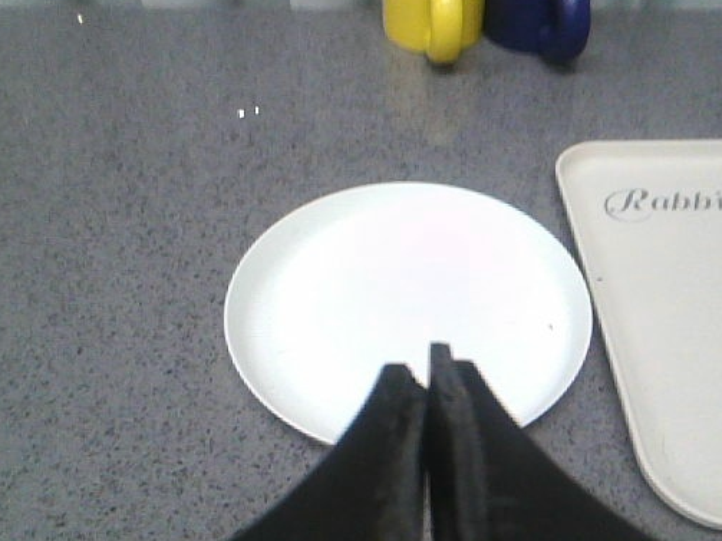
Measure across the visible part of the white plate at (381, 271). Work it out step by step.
Physical span: about 18.3 cm
Opposite edges: (226, 324), (586, 292)
Span in the image = sqrt((586 - 226)^2 + (324 - 292)^2) = 361 px
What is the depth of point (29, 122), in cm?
50.7
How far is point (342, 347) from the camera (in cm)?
35.7
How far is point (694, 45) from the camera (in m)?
0.609
